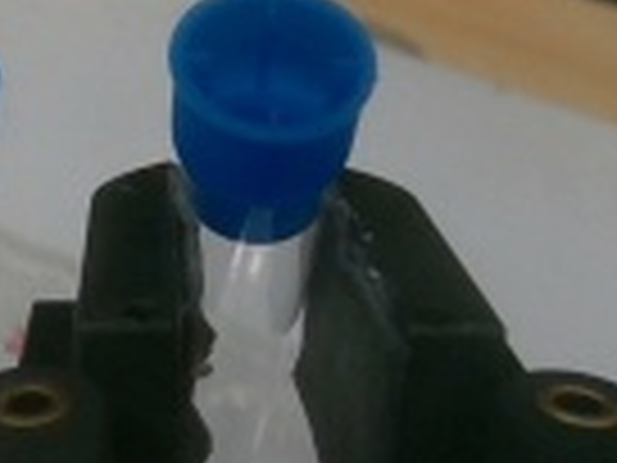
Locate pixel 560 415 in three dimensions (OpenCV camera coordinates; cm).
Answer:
(1.7, 1.3, 7.2)

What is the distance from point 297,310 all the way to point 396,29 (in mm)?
294

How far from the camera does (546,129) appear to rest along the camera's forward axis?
31.7cm

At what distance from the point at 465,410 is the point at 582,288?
207mm

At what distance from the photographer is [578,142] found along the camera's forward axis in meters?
0.316

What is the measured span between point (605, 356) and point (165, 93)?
144 millimetres

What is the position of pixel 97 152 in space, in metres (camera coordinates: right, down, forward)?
(-0.062, -0.023, 0.281)

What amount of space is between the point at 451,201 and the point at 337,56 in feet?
0.737

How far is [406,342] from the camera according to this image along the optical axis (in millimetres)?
75

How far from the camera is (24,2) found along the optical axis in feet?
1.055

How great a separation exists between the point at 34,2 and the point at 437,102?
13.7 cm

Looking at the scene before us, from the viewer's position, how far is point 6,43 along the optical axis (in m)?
0.306

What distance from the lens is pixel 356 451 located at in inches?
3.33

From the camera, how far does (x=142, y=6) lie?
0.330 metres

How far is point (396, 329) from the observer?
0.076 meters

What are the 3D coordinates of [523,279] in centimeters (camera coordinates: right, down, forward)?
(5.6, 1.2, 27.5)

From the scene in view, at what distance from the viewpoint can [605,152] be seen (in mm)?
315
